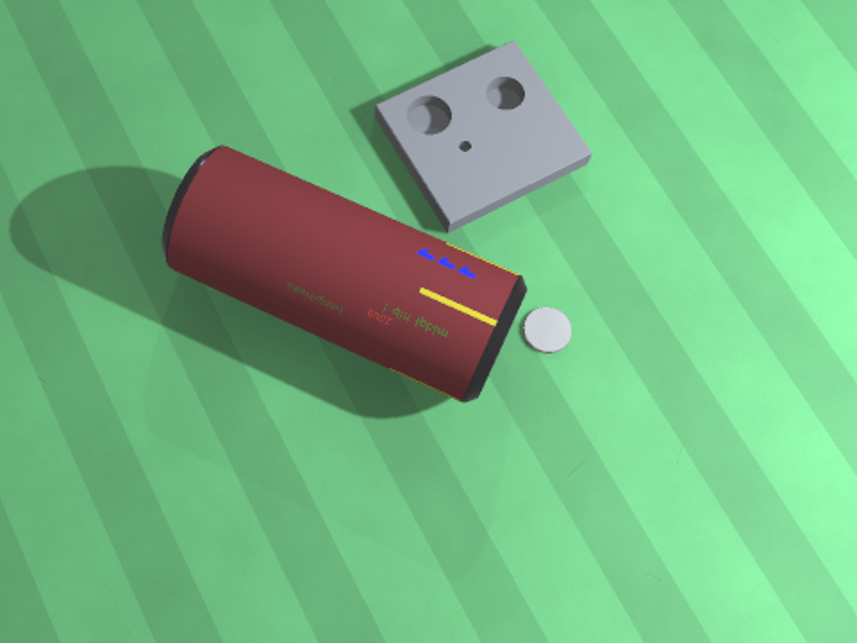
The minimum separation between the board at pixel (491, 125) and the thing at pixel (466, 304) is 2.2 cm.
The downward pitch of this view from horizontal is 69°.
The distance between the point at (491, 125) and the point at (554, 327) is 9.1 cm.
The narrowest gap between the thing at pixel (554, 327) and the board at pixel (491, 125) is 4.6 cm.
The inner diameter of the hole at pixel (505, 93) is 1.7 cm.
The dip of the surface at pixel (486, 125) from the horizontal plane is 0°.
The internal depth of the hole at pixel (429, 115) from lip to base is 0.8 cm.
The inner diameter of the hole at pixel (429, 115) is 1.9 cm.
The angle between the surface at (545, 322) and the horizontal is 0°.
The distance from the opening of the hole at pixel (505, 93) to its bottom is 0.9 cm.
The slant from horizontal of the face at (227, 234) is 32°.
